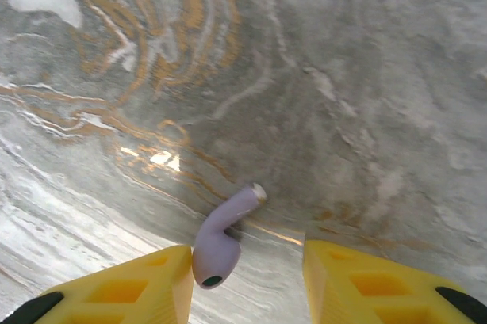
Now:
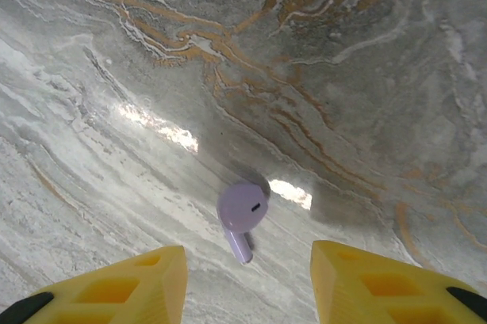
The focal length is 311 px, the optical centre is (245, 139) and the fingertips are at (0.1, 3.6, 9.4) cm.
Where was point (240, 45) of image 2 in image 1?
[126, 116]
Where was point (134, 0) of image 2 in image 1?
[24, 89]
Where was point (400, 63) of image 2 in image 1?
[278, 110]
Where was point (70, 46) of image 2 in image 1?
out of view
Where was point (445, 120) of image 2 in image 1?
[339, 159]
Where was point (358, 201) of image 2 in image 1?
[281, 249]
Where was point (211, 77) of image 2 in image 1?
[110, 148]
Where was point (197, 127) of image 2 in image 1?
[111, 196]
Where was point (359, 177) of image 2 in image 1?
[274, 225]
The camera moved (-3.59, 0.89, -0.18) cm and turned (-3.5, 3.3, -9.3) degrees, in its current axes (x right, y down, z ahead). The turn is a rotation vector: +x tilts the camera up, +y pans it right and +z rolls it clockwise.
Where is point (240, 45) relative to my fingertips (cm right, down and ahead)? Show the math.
Same point in image 1: (126, 116)
Lens distortion: small
With the camera's turn undone = (126, 116) rotated by (3.5, -3.3, 9.3) degrees = (111, 75)
Shift in x = 111 - 240 = -129 px
Pixels from centre = 111 - 245 = -134 px
Depth = (focal length * move right - pixels from centre * move ahead) / shift = (311 * (-3.59) - (-134) * (-0.18)) / (-129) = (-1116.49 - 24.12) / (-129) = -1140.61 / (-129) = 8.8 cm
Right of the camera = (x - centre x) * depth / focal length = (240 - 245) * 8.8 / 311 = -0.1 cm
Down from the camera = (y - centre y) * depth / focal length = (45 - 139) * 8.8 / 311 = -2.7 cm
From the fingertips = (right, down, depth) - fingertips = (-0.1, -2.7, 8.8) - (0.1, 3.6, 9.4) = (-0.2, -6.3, -0.6) cm
If I closed now, would that point be between the fingertips? no
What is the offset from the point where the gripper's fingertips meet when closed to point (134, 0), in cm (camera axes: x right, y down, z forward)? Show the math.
Same point in image 1: (24, 89)
Lens distortion: small
With the camera's turn undone = (24, 89) rotated by (3.5, -3.3, 9.3) degrees = (6, 28)
Shift in x = 6 - 134 = -128 px
Pixels from centre = 6 - 245 = -239 px
Depth = (focal length * move right - pixels from centre * move ahead) / shift = (311 * (-3.59) - (-239) * (-0.18)) / (-128) = (-1116.49 - 43.02) / (-128) = -1159.51 / (-128) = 9.1 cm
Right of the camera = (x - centre x) * depth / focal length = (134 - 245) * 9.1 / 311 = -3.2 cm
Down from the camera = (y - centre y) * depth / focal length = (0 - 139) * 9.1 / 311 = -4.1 cm
From the fingertips = (right, down, depth) - fingertips = (-3.2, -4.1, 9.1) - (0.1, 3.6, 9.4) = (-3.3, -7.7, -0.3) cm
If I closed now, would that point be between the fingertips? no
